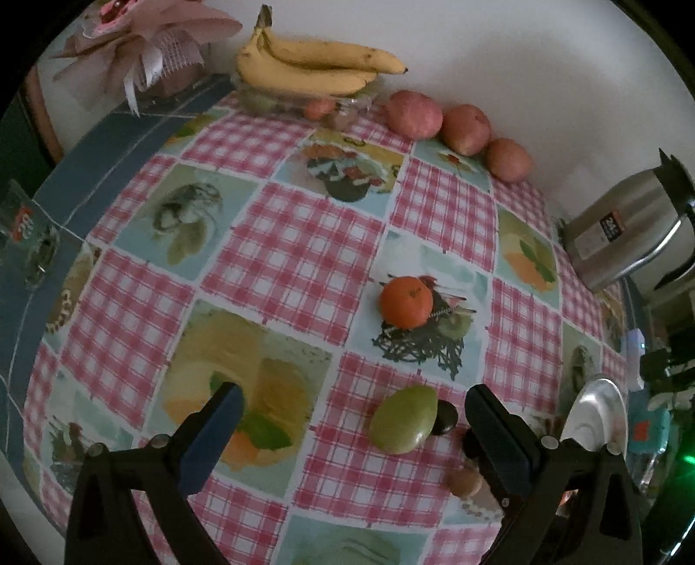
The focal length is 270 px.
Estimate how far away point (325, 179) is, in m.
0.244
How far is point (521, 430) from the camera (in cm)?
7.0
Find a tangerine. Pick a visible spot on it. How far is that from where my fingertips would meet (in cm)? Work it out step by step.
Where the fingertips would meet: at (351, 375), depth ≈ 13.1 cm
Tangerine: at (406, 300), depth ≈ 18.4 cm
Ahead = object depth - fingertip depth = 18.4 - 13.1 = 5.3 cm
Right of the fingertips ≈ 3.8 cm
Down from the fingertips ≈ -3.8 cm
Straight-line distance = √(ahead² + right² + down²) = √(5.3² + 3.8² + (-3.8)²) = 7.5 cm
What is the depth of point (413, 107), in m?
0.260
